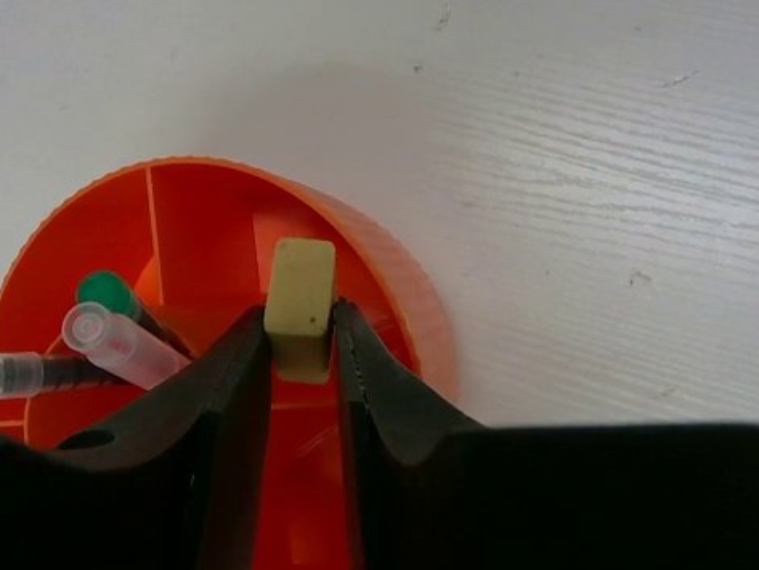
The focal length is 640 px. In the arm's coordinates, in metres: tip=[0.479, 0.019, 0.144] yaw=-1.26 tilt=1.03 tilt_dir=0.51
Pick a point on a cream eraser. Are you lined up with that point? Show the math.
Cream eraser: at (299, 301)
Where the gripper would land, going straight down: (303, 317)
Error right in the picture ≈ 0.007 m
Error up in the picture ≈ 0.004 m
Picture right, in the arm's axes = (cos(yaw), sin(yaw)) = (cos(-1.26), sin(-1.26)) = (0.306, -0.952)
Picture up, in the arm's axes = (-sin(yaw), cos(yaw)) = (0.952, 0.306)
Move = error right × picture right + error up × picture up = 0.007 × (0.306, -0.952) + 0.004 × (0.952, 0.306) = (0.006, -0.005) m
New position = tip + move = (0.479, 0.019) + (0.006, -0.005) = (0.485, 0.014) m
Length of the move = √(0.006² + (-0.005)²) = 0.008 m
Lined up (within 0.02 m)? 0.008 < 0.02, so yes
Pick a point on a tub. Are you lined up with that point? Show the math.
Tub: at (387, 267)
Where the gripper would land, going straight down: (303, 317)
Error right in the picture ≈ 0.013 m
Error up in the picture ≈ 0.014 m
Picture right, in the arm's axes = (cos(yaw), sin(yaw)) = (cos(-1.26), sin(-1.26)) = (0.306, -0.952)
Picture up, in the arm's axes = (-sin(yaw), cos(yaw)) = (0.952, 0.306)
Move = error right × picture right + error up × picture up = 0.013 × (0.306, -0.952) + 0.014 × (0.952, 0.306) = (0.017, -0.008) m
New position = tip + move = (0.479, 0.019) + (0.017, -0.008) = (0.496, 0.011) m
Length of the move = √(0.017² + (-0.008)²) = 0.019 m
Lined up (within 0.02 m)? 0.019 < 0.02, so yes
